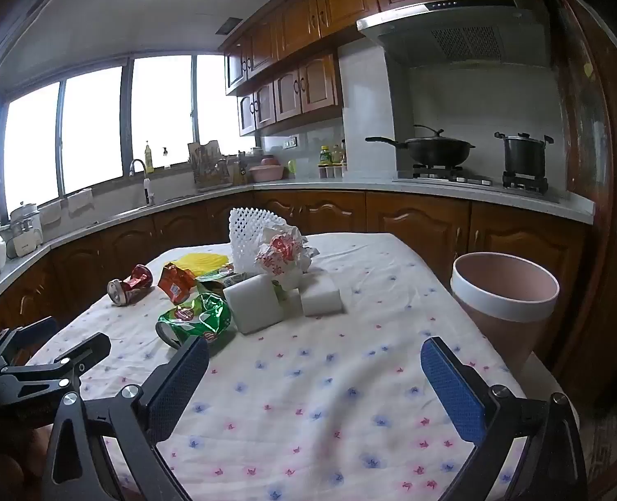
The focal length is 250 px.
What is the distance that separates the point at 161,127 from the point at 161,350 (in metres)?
2.169

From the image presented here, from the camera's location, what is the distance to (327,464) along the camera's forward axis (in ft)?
0.417

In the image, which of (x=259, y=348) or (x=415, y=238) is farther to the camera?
(x=415, y=238)

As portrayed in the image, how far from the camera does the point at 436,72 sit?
3.431ft

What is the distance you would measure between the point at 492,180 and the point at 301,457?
142.5cm

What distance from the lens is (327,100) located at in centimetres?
134.5

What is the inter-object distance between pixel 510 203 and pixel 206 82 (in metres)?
2.523

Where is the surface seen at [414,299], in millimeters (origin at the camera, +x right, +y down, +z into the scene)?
(148, 68, 328)

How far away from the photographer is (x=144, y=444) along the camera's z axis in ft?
0.128

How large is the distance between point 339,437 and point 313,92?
170.3 centimetres

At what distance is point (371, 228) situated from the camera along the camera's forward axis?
1.079m

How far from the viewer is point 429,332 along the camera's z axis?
0.839ft

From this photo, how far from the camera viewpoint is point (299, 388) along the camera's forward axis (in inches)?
8.00

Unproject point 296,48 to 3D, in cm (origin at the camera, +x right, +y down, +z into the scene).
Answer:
(-8.2, -128.3, 122.4)

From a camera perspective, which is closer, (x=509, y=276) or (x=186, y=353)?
(x=186, y=353)

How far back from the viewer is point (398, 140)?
1.184 m

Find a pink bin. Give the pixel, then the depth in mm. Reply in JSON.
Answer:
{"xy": [504, 301], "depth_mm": 251}

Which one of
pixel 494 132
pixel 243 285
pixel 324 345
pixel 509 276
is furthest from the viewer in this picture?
pixel 494 132

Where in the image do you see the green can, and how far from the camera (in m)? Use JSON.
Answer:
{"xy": [196, 321], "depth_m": 0.275}
